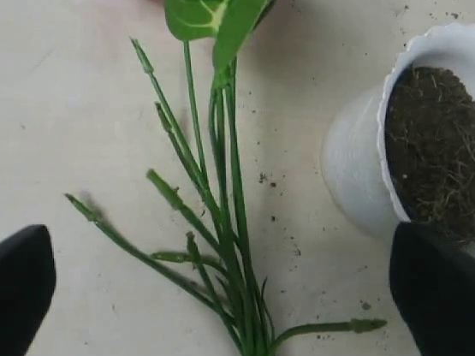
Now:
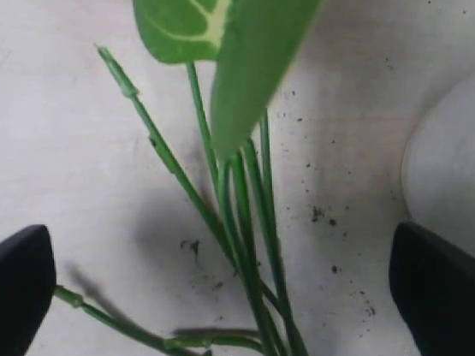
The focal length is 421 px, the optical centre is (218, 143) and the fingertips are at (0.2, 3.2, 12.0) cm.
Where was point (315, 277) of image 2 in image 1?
[259, 222]
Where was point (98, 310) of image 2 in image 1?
[106, 225]
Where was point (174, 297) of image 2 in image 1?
[157, 226]
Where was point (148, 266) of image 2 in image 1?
[141, 200]
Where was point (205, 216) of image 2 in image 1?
[187, 165]
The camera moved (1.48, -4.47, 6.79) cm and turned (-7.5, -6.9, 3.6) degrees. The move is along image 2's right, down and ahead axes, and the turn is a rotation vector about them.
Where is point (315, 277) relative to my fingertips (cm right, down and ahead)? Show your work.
Same point in image 1: (259, 222)
Lens distortion: small
With the camera's turn undone = (259, 222) rotated by (7.5, 6.9, -3.6) degrees = (313, 163)
Disparity in y = 163 - 277 = -114 px
Pixels from centre = 163 - 143 = 20 px
Depth = (focal length * move down - pixels from centre * move ahead) / disparity = (421 * (-4.47) - 20 * 6.79) / (-114) = (-1881.87 - 135.8) / (-114) = -2017.67 / (-114) = 17.7 cm
Right of the camera = (x - centre x) * depth / focal length = (315 - 218) * 17.7 / 421 = 4.1 cm
Down from the camera = (y - centre y) * depth / focal length = (277 - 143) * 17.7 / 421 = 5.6 cm
From the fingertips = (right, down, depth) - fingertips = (4.1, 5.6, 17.7) - (0.2, 3.2, 12.0) = (3.9, 2.4, 5.7) cm
Would the fingertips close on that exact spot? no
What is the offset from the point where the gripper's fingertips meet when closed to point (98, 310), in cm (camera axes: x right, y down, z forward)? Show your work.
Same point in image 1: (106, 225)
Lens distortion: small
With the camera's turn undone = (106, 225) rotated by (7.5, 6.9, -3.6) degrees = (164, 173)
Disparity in y = 173 - 310 = -137 px
Pixels from centre = 173 - 143 = 30 px
Depth = (focal length * move down - pixels from centre * move ahead) / disparity = (421 * (-4.47) - 30 * 6.79) / (-137) = (-1881.87 - 203.7) / (-137) = -2085.57 / (-137) = 15.2 cm
Right of the camera = (x - centre x) * depth / focal length = (98 - 218) * 15.2 / 421 = -4.3 cm
Down from the camera = (y - centre y) * depth / focal length = (310 - 143) * 15.2 / 421 = 6.0 cm
From the fingertips = (right, down, depth) - fingertips = (-4.3, 6.0, 15.2) - (0.2, 3.2, 12.0) = (-4.5, 2.8, 3.2) cm
Would the fingertips close on that exact spot? no
